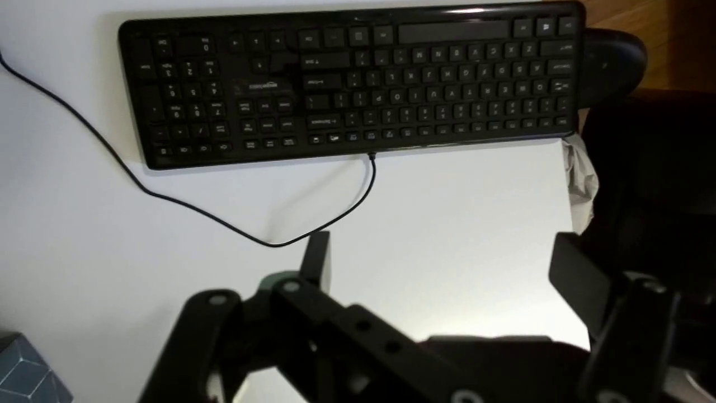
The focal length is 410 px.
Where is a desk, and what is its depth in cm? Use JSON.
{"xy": [458, 207], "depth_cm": 49.2}
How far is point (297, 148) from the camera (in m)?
0.420
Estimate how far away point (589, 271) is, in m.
0.133
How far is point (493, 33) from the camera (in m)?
0.408
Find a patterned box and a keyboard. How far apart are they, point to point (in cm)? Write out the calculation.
Patterned box: at (31, 369), depth ≈ 46.7 cm
Keyboard: at (352, 90), depth ≈ 41.1 cm
Offset across the image ≈ 47.4 cm
Depth offset = 46.7 - 41.1 = 5.6 cm
Distance = sqrt(offset across the image^2 + depth offset^2) = sqrt(47.4^2 + 5.6^2) = 47.7 cm
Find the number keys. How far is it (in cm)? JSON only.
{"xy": [192, 90], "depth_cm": 38.8}
